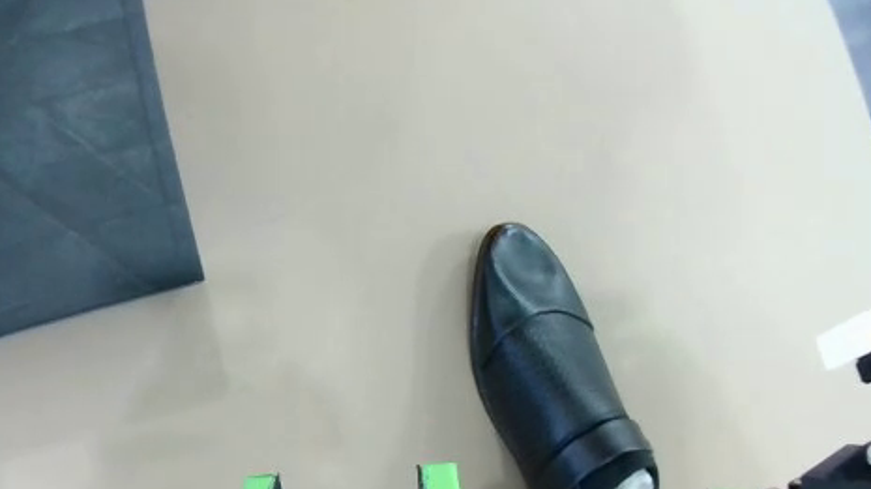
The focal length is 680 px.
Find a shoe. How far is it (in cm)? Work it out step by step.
Location: (546, 388)
Edges: (493, 419), (611, 381)
Size in the image = √((611 - 493)² + (419 - 381)²) = 124 px
Actual size ≈ 7.7 cm
Distance from the camera = focal length × actual size / size in the image = 680 × 7.7 / 124 = 42.2 cm
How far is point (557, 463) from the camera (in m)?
0.376
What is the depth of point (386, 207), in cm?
43.1
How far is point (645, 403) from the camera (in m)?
0.472
